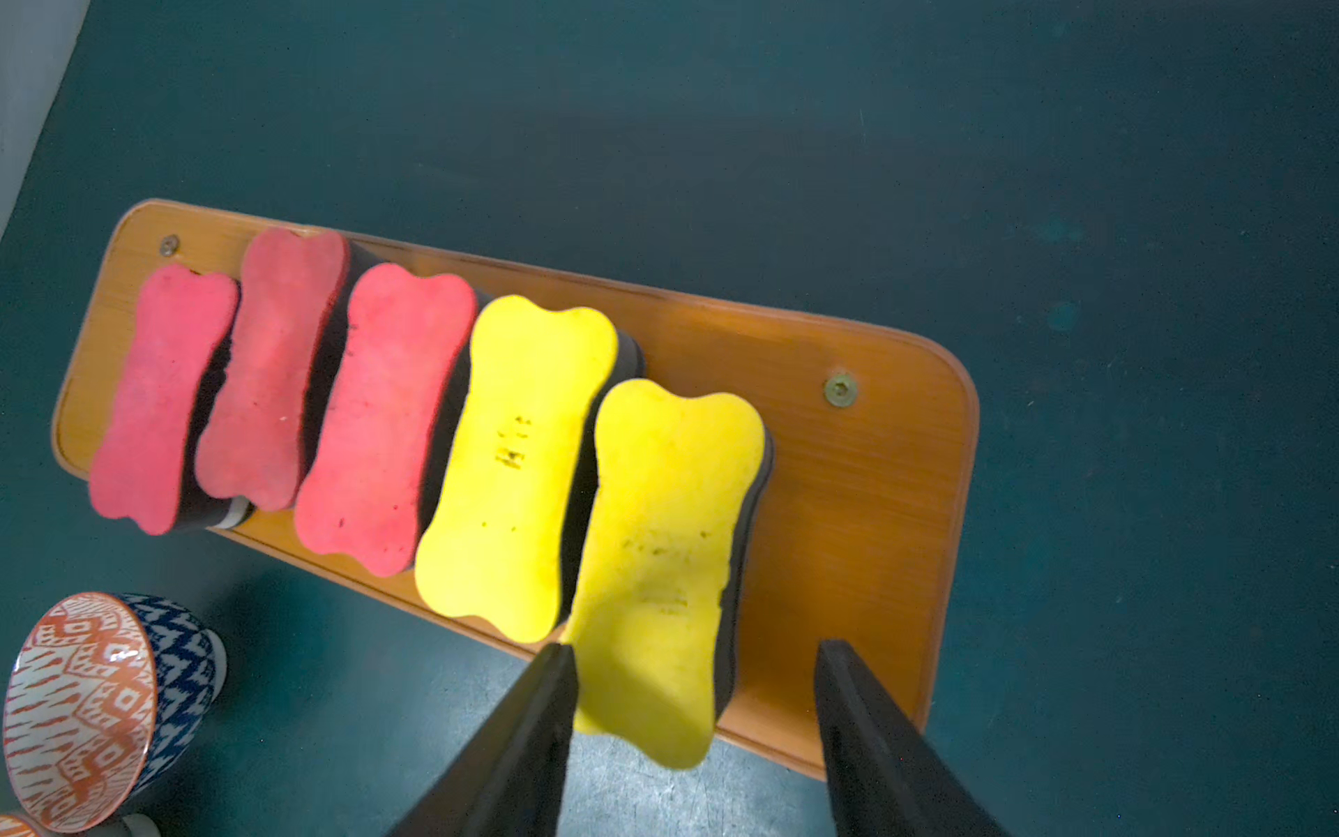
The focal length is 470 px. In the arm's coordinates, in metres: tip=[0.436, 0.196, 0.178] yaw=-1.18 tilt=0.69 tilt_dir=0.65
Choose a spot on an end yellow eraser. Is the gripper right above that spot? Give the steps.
End yellow eraser: at (667, 552)
Where the gripper would land: (703, 682)
Error right in the picture ≈ -0.007 m
Error up in the picture ≈ 0.023 m
Picture right, in the arm's axes = (cos(yaw), sin(yaw)) = (cos(-1.18), sin(-1.18)) = (0.381, -0.925)
Picture up, in the arm's axes = (-sin(yaw), cos(yaw)) = (0.925, 0.381)
Move = error right · picture right + error up · picture up = -0.007 · (0.381, -0.925) + 0.023 · (0.925, 0.381) = (0.019, 0.015) m
Target = tip + move = (0.436, 0.196) + (0.019, 0.015) = (0.455, 0.211) m
Distance to move = √(0.019² + 0.015²) = 0.024 m
Lined up (within 0.02 m)? 0.024 ≥ 0.02, so no
